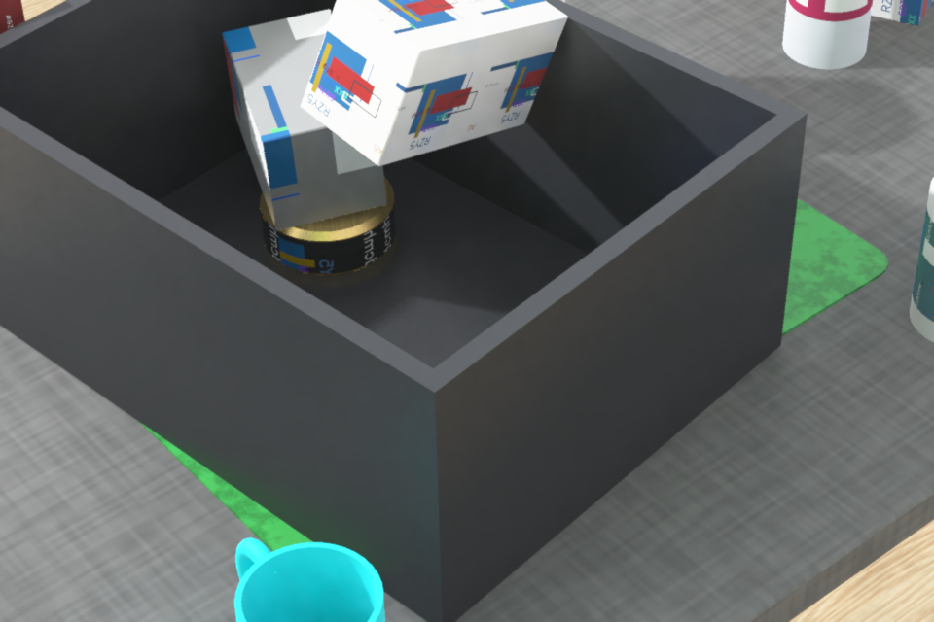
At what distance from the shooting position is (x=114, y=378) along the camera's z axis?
1.183 m

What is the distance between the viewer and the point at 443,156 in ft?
4.430

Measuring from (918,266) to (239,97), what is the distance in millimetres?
431

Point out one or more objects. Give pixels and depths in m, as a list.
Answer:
- box (429, 71): 1.114 m

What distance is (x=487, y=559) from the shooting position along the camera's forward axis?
106.7 cm

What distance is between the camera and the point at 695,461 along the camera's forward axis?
3.808ft

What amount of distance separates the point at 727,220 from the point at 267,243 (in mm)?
326

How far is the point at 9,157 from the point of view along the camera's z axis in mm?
1135

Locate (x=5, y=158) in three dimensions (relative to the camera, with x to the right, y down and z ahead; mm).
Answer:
(-257, -85, 1139)

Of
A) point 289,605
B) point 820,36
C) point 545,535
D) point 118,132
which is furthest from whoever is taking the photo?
point 820,36

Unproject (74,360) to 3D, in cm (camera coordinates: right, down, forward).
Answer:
(-23.2, 2.9, 120.8)

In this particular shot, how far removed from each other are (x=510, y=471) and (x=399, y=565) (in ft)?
0.255

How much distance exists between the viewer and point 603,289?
3.392 ft

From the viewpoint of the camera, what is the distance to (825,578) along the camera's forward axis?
1106 millimetres

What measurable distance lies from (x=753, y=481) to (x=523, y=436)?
6.85 inches

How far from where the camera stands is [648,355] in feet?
3.622

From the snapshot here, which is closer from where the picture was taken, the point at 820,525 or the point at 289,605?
the point at 289,605

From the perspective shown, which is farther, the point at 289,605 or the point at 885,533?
the point at 885,533
